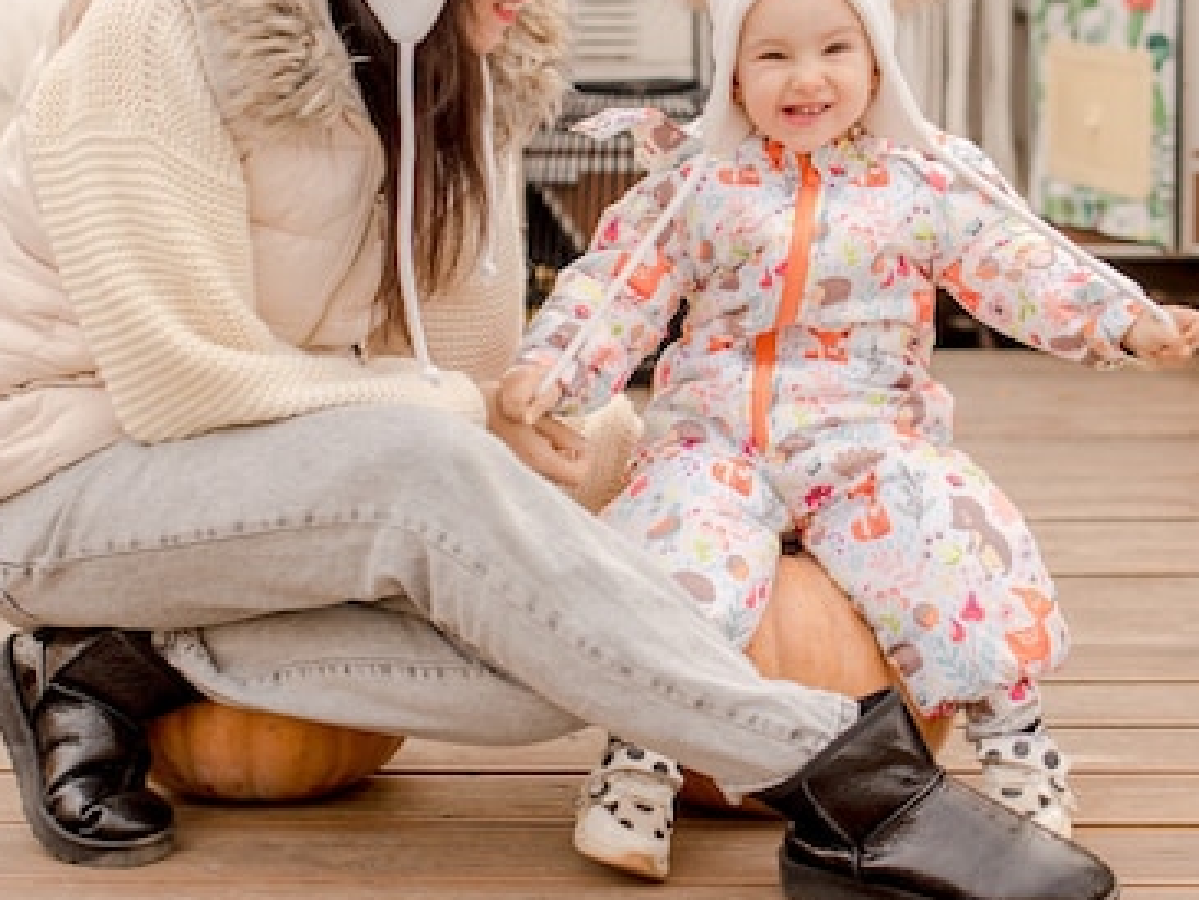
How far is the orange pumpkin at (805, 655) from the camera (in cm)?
291.2
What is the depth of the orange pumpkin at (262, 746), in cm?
291.2
